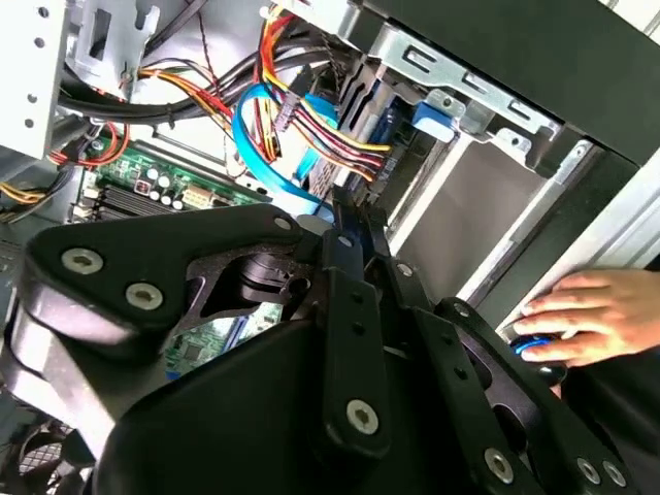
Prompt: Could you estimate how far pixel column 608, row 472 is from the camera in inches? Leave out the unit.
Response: 3.2

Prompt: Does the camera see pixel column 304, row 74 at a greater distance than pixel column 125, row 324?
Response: yes

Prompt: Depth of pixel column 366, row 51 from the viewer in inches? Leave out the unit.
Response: 5.6

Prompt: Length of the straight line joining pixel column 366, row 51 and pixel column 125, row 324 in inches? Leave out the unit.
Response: 4.8

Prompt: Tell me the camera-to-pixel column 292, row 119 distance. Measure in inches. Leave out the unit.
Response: 6.6

